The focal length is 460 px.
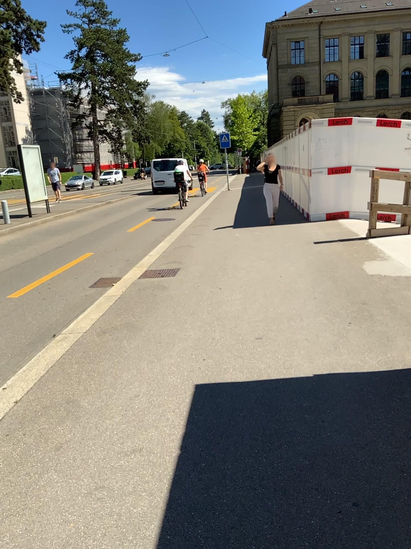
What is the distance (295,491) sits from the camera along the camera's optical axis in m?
2.02

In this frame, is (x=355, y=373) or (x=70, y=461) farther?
(x=355, y=373)

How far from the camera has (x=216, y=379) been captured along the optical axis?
122 inches

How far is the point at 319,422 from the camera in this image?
8.25ft

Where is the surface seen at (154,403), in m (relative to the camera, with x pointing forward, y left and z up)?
(2.85, 0.33, -0.81)

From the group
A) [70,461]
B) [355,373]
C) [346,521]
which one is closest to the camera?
[346,521]

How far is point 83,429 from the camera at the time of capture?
8.66 feet

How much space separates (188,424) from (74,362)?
52.7 inches

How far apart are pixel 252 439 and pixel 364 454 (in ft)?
1.82

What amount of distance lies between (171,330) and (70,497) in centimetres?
207

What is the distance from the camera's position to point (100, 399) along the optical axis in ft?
9.73

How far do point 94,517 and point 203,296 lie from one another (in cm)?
313

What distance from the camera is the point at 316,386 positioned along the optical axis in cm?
289

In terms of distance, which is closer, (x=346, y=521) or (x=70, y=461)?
(x=346, y=521)

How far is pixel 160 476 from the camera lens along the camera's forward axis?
2176 millimetres

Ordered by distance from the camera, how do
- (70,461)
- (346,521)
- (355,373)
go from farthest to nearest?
(355,373) → (70,461) → (346,521)

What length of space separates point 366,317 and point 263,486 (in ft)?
7.48

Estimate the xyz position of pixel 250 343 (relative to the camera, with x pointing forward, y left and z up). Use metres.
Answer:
(3.66, -0.35, -0.56)

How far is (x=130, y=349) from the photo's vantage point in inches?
147

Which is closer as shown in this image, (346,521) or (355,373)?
(346,521)

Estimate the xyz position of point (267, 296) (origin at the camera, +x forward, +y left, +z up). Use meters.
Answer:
(4.81, -0.64, -0.24)

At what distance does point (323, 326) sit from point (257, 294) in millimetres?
1157

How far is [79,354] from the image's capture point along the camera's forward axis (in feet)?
12.1
